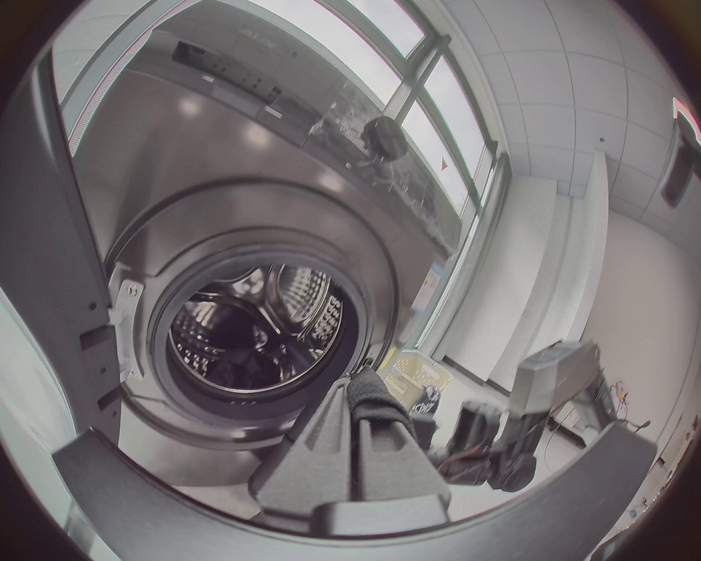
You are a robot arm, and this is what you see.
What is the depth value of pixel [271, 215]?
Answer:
About 0.181 metres
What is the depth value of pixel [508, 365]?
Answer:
About 1.673 metres
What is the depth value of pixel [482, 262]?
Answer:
About 1.928 metres
